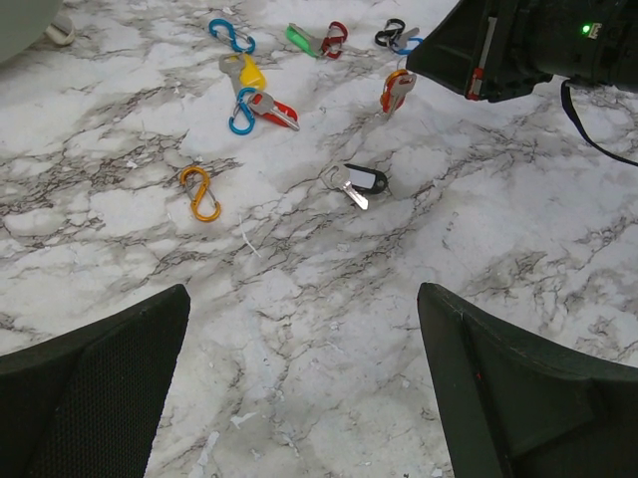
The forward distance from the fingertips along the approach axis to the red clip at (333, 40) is 0.352 m.
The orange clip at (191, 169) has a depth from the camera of 0.331 m.
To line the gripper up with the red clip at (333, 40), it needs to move 0.022 m right.
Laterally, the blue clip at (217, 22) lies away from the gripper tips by 0.096 m left.
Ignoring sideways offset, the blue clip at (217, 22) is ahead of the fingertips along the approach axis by 0.344 m.
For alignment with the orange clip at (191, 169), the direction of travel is left.
